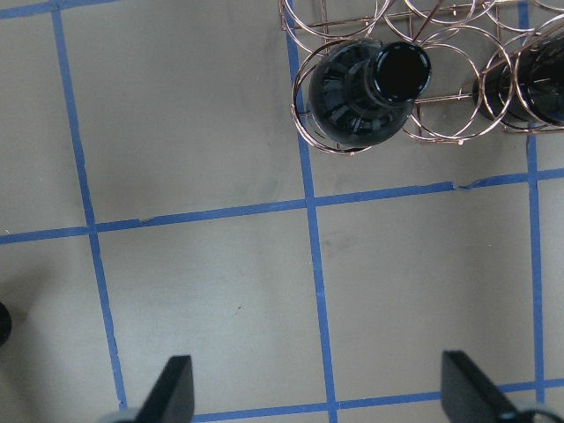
Question: Does the ray from the fingers go within 5 centimeters of the bottle seen at [367, 84]?
Answer: No

